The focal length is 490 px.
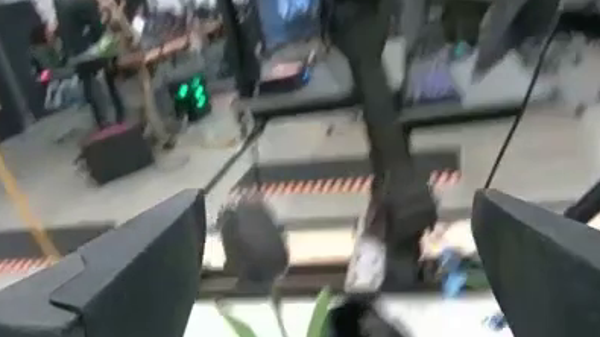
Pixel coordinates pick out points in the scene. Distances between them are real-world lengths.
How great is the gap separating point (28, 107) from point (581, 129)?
541.3cm

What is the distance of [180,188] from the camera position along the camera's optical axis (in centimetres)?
366.0

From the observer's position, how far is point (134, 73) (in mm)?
4859

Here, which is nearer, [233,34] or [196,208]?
[196,208]

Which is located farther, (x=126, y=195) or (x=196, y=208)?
(x=126, y=195)

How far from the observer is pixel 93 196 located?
12.710ft

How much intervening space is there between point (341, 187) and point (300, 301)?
7.722 feet

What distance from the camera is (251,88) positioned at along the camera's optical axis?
1.38 m

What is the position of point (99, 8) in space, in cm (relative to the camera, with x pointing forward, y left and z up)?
(435.2, 182.0, 145.5)

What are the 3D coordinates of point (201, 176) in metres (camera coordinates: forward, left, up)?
(3.757, 0.751, -0.057)

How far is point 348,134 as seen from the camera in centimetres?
392.3

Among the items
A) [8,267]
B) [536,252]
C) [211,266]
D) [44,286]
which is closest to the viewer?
[44,286]

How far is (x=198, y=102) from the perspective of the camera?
5256mm

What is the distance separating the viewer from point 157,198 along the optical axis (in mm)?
3570

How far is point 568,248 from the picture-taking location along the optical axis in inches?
3.09

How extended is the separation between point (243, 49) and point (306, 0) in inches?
12.40

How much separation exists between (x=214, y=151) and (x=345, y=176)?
150.4cm

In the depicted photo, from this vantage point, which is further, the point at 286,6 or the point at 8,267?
the point at 8,267

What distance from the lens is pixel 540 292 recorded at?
8.8 centimetres

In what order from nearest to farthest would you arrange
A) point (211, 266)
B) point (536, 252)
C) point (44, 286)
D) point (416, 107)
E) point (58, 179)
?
point (44, 286) → point (536, 252) → point (211, 266) → point (416, 107) → point (58, 179)

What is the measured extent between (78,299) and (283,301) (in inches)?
27.21

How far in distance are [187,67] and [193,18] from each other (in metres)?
0.57

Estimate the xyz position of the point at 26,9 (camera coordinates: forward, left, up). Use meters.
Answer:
(5.115, 2.927, 1.699)
